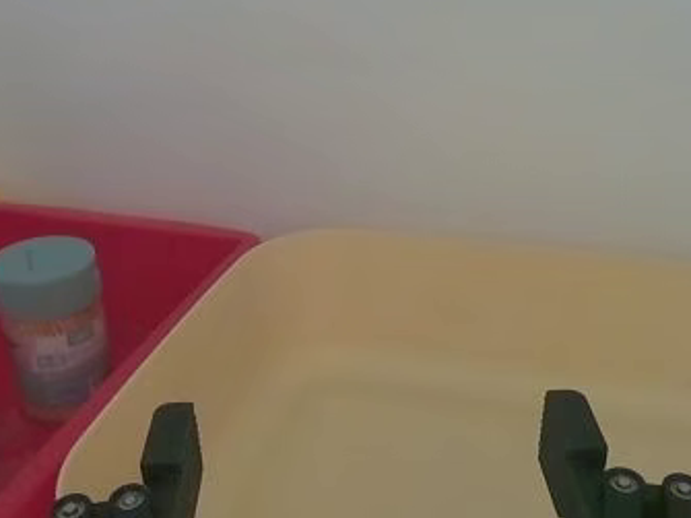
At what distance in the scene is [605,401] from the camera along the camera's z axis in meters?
0.400

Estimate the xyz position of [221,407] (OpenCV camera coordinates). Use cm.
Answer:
(-5.7, 6.8, 37.2)

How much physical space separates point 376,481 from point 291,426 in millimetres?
55

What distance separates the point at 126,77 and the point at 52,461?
0.866ft

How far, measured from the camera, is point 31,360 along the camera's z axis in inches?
14.88

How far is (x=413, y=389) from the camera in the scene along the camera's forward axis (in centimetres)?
41.8

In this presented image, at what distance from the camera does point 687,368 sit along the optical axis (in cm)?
39.0

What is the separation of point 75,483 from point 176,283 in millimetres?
204

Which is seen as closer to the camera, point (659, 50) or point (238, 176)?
point (659, 50)

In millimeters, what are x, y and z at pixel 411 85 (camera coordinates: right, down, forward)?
(34, -89, 419)

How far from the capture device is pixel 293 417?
0.399 metres

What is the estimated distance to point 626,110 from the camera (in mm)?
392

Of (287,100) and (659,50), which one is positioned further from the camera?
(287,100)

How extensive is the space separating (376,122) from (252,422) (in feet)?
0.554

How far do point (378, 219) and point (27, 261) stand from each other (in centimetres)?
18.7

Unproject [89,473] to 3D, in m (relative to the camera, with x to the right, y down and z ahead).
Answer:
(-0.082, 0.069, 0.257)

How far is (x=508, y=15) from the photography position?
39.0cm

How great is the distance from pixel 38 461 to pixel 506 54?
10.98 inches

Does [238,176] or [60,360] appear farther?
[238,176]

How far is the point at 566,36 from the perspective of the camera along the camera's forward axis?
0.386 m

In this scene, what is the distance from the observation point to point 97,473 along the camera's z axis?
26.0 centimetres
